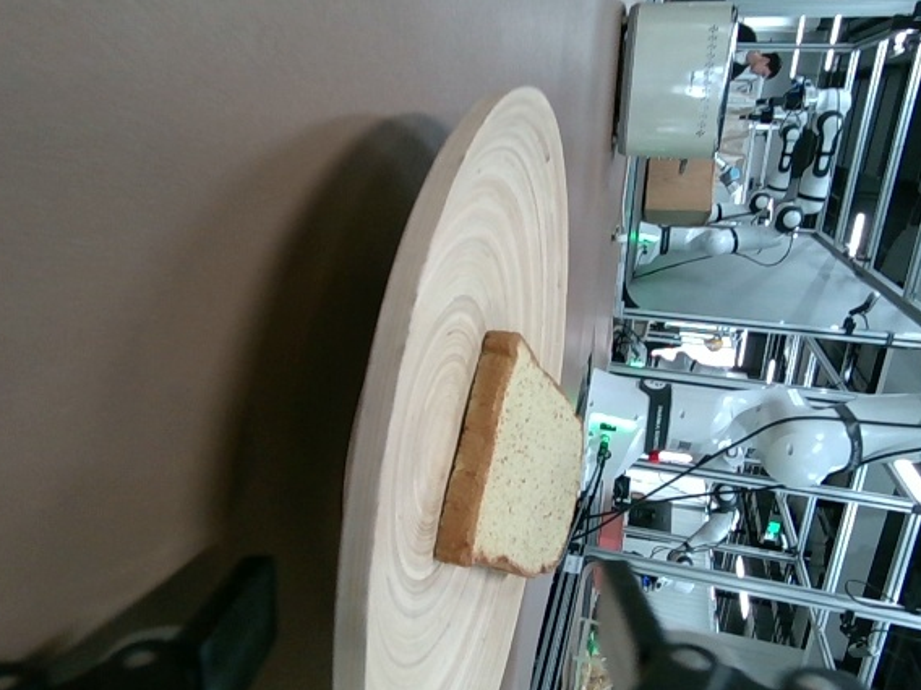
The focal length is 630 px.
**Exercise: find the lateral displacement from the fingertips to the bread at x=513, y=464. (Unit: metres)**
My estimate is 0.028 m to the right.

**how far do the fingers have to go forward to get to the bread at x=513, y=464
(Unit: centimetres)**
Approximately 15.5 cm.

